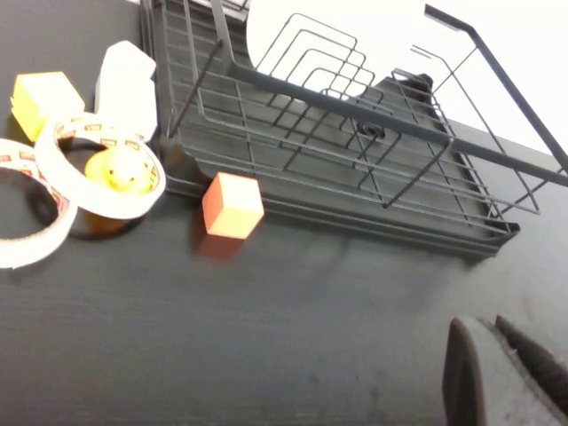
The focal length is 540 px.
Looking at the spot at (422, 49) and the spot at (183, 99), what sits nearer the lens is the spot at (183, 99).
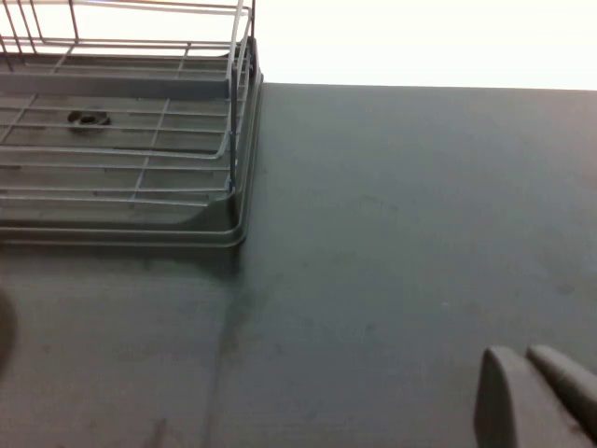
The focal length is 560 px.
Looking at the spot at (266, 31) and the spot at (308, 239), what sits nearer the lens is the spot at (308, 239).
